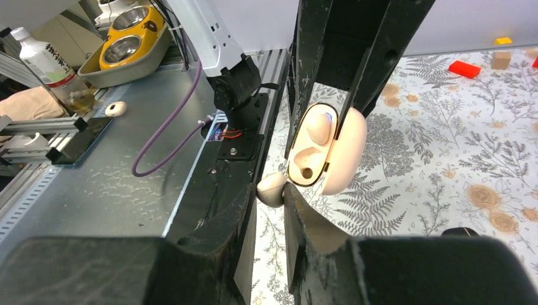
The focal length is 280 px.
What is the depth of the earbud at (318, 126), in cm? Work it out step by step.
Physical size ≈ 1.8 cm
Opposite edges: (318, 114), (318, 144)
Size in pixels = 144 − 114 = 30 px
Distance from the camera = focal length × physical size ÷ size in pixels = 280 × 1.8 ÷ 30 = 16.8 cm
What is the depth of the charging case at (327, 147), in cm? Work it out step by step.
Physical size ≈ 4.1 cm
Opposite edges: (295, 136), (359, 158)
Size in pixels = √((359 − 295)² + (158 − 136)²) = 68 px
Distance from the camera = focal length × physical size ÷ size in pixels = 280 × 4.1 ÷ 68 = 16.9 cm
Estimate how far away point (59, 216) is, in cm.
52.7
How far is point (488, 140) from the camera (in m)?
0.445
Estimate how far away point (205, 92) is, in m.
0.707
